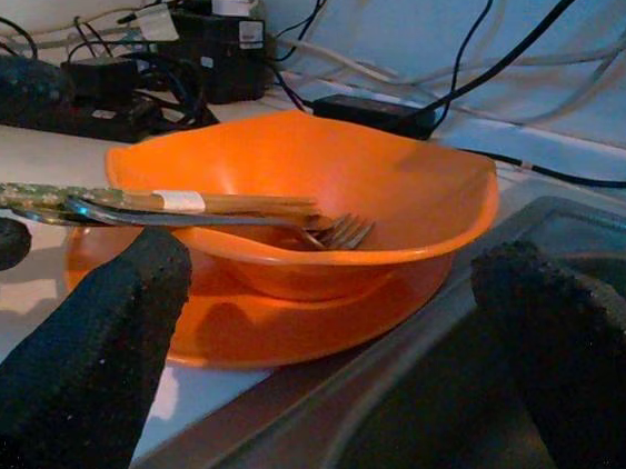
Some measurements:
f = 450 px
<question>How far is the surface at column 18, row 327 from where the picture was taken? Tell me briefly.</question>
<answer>In this image, the depth of the surface at column 18, row 327 is roughly 21.1 centimeters.</answer>
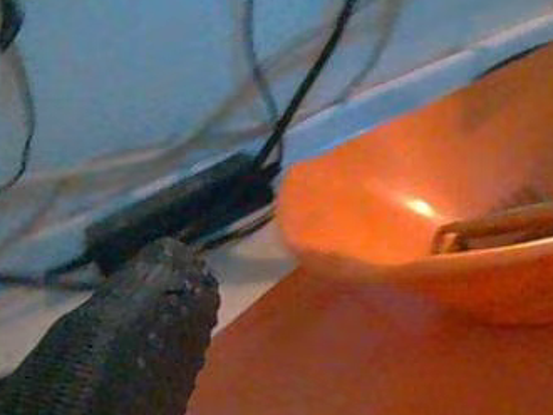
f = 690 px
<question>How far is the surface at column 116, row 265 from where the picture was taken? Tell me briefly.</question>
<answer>In this image, the depth of the surface at column 116, row 265 is roughly 47.7 centimeters.</answer>
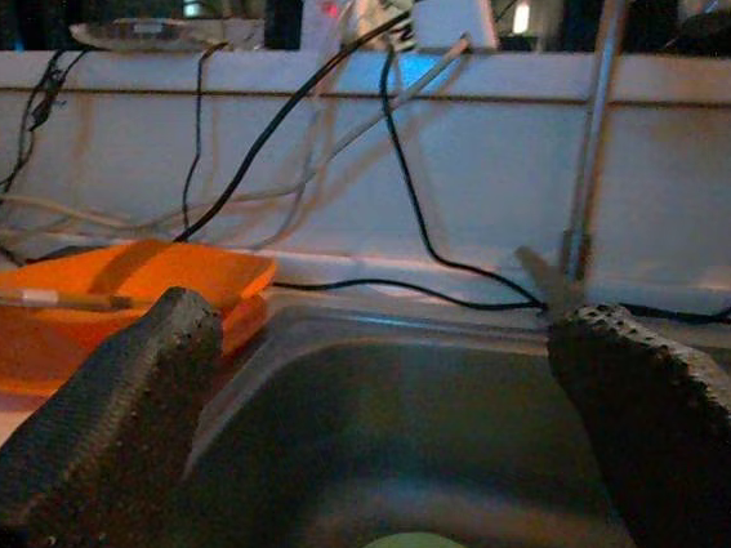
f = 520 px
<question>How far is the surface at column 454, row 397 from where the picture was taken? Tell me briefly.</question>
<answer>In this image, the depth of the surface at column 454, row 397 is roughly 45.5 centimeters.</answer>
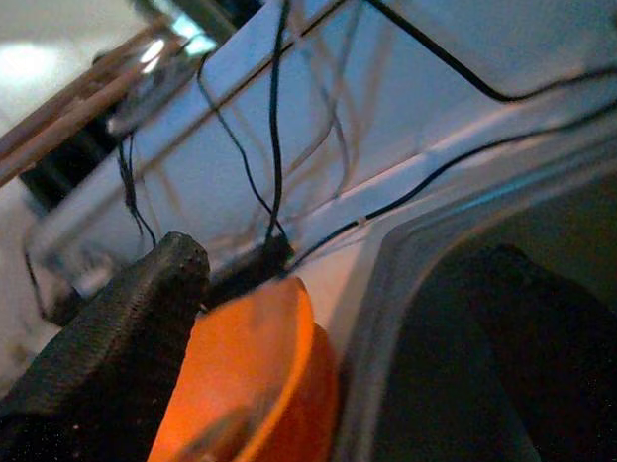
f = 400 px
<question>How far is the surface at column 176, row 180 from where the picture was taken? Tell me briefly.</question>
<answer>In this image, the depth of the surface at column 176, row 180 is roughly 50.6 centimeters.</answer>
